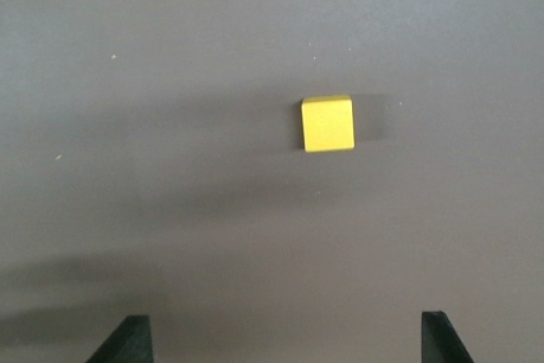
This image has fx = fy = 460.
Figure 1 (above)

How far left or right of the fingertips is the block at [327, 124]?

1.0 inches right, more or less.

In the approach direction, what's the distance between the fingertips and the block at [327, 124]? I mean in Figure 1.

The block at [327, 124] is 12.3 inches ahead.

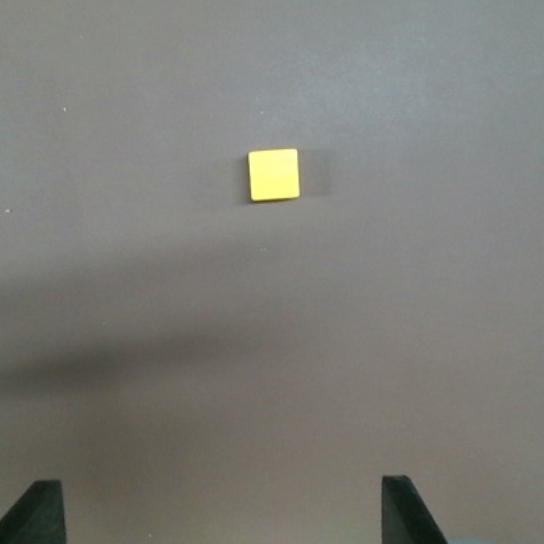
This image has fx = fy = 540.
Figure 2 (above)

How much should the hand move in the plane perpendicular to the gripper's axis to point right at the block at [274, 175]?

Shift 1.2 inches right and 5.2 inches up.

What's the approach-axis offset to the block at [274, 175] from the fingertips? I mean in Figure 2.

About 16.6 inches, forward only.

